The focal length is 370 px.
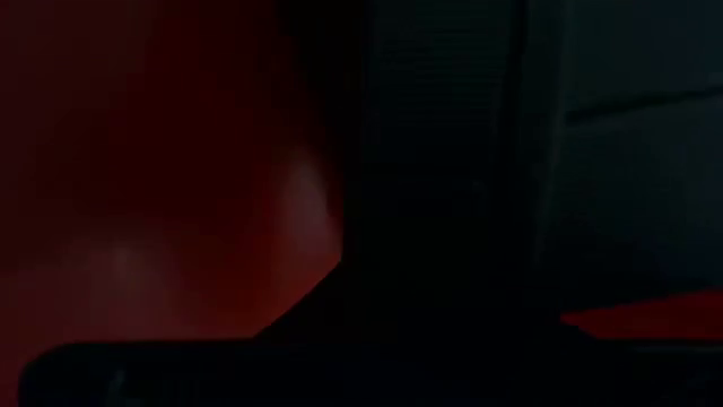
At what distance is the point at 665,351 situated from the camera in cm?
3.6
